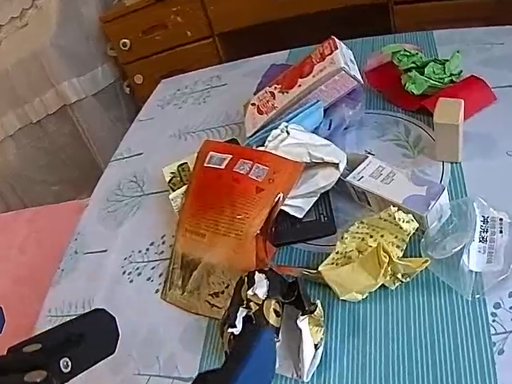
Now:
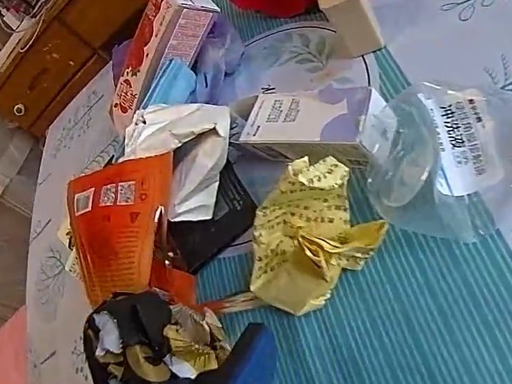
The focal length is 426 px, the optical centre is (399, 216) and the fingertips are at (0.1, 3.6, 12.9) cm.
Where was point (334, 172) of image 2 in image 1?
[411, 223]
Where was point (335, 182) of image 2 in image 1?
[409, 229]
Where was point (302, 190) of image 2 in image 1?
[390, 223]
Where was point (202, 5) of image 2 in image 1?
[354, 74]
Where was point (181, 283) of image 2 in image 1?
[267, 248]
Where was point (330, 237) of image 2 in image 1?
[391, 257]
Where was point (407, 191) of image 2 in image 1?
[444, 252]
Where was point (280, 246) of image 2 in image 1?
[349, 253]
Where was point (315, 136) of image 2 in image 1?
[399, 199]
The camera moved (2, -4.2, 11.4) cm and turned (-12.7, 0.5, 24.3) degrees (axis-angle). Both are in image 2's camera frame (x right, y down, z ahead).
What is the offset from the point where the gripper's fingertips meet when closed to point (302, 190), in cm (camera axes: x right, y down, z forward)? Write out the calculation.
Match in image 1: (390, 223)
Lens distortion: small
Corrected for the turn = (390, 223) rotated by (12.7, -0.5, -24.3) degrees = (370, 134)
Parallax in x = 370 − 302 = 68 px
Pixels from centre = 370 − 399 = -29 px
Depth = (focal length × move right − pixels from centre × move ahead) / parallax = (426 × 2 − (-29) × 11.4) / 68 = (852 − (-330.6)) / 68 = 1182.6 / 68 = 17.4 cm
Right of the camera = (x − centre x) × depth / focal length = (302 − 399) × 17.4 / 426 = -4.0 cm
Down from the camera = (y − centre y) × depth / focal length = (190 − 216) × 17.4 / 426 = -1.1 cm
Offset = (right, down, depth) − fingertips = (-4.0, -1.1, 17.4) − (0.1, 3.6, 12.9) = (-4.1, -4.7, 4.5) cm
Would the fingertips close on that exact spot? no
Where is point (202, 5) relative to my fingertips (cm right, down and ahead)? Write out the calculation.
Match in image 1: (354, 74)
Lens distortion: too large to triangulate
Estimated depth ≈ 25.4 cm
Right of the camera ≈ -14.0 cm
Down from the camera ≈ -15.0 cm
Offset = (right, down, depth) − fingertips = (-14.0, -15.0, 25.4) − (0.1, 3.6, 12.9) = (-14.1, -18.6, 12.5) cm
Would the fingertips close on that exact spot? no
